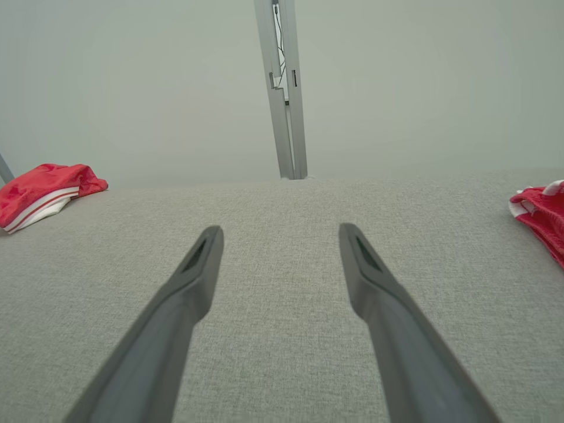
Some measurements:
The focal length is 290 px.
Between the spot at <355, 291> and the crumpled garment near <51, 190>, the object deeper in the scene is the crumpled garment near <51, 190>.
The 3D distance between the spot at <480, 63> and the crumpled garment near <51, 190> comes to 85.2 cm.
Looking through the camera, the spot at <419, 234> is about 30.1 cm away.
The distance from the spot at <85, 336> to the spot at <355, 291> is 25.8 cm.
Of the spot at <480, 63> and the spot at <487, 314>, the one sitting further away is the spot at <480, 63>.
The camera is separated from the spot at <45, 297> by 28.4 cm.
